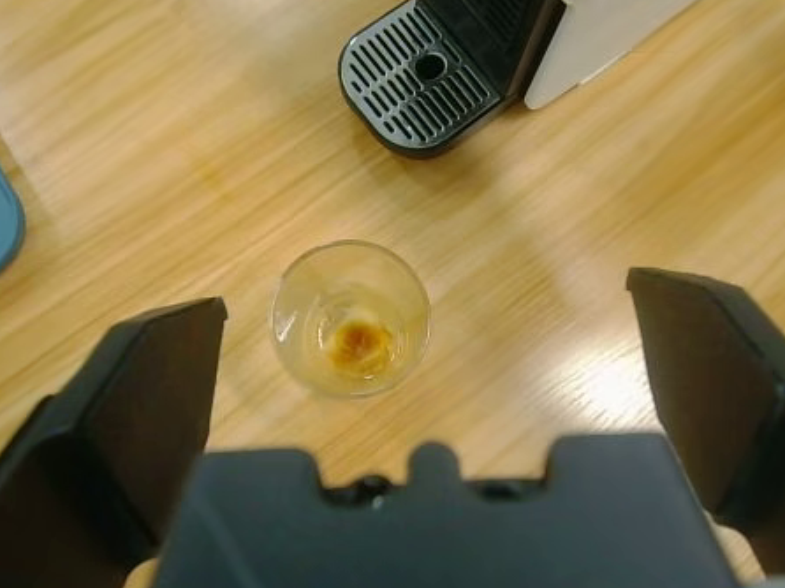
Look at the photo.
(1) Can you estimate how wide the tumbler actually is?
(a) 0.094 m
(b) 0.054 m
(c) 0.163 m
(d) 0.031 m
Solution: a
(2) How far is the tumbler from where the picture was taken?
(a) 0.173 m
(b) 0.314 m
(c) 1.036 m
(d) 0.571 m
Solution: b
